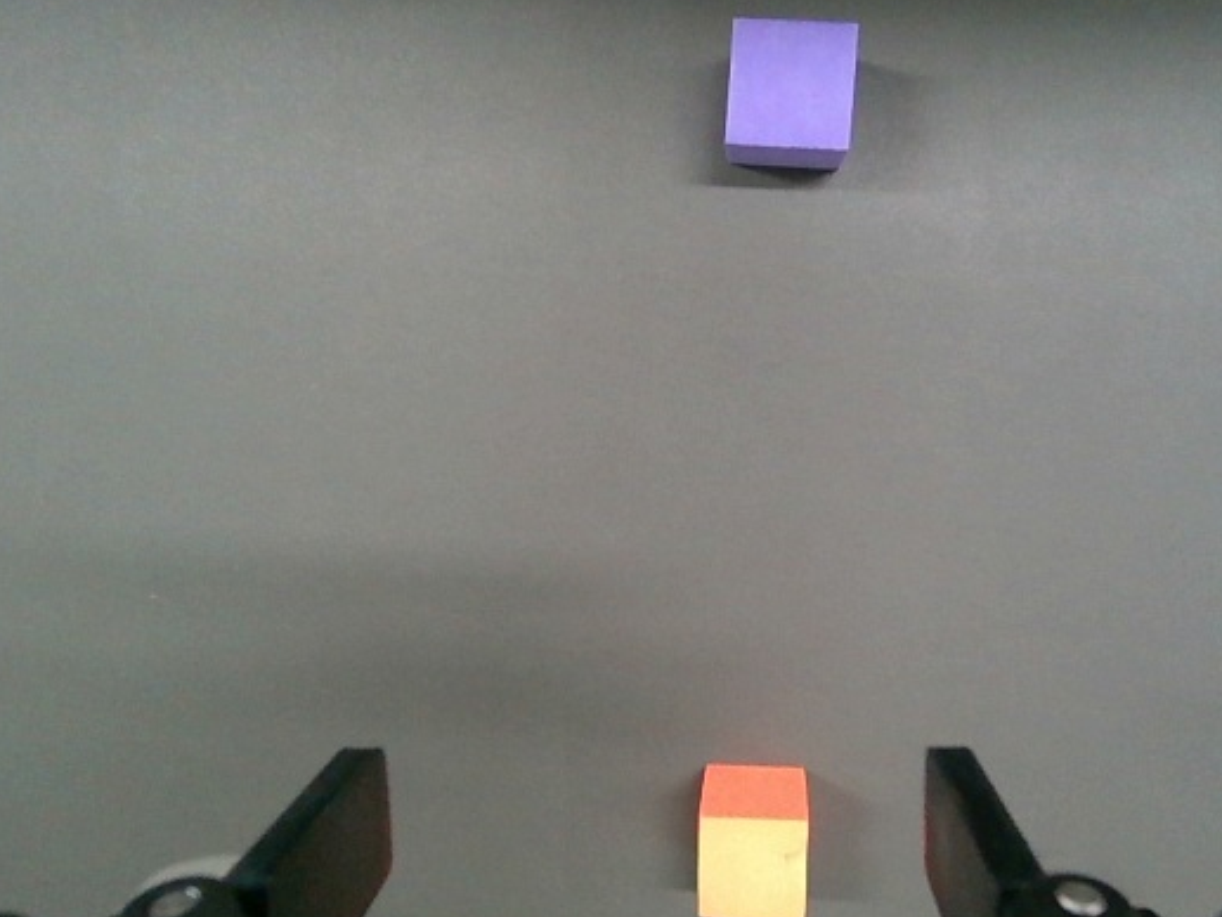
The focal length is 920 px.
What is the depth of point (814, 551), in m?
0.535
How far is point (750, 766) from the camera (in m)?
0.557
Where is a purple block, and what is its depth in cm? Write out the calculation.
Location: (790, 112)
Endpoints: (787, 167), (795, 21)
Size in pixels = √((795 − 787)² + (167 − 21)²) = 146 px
Physical size ≈ 7.0 cm
Distance from the camera = focal length × physical size / size in pixels = 920 × 7.0 / 146 = 44.1 cm
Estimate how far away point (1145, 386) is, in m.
0.508
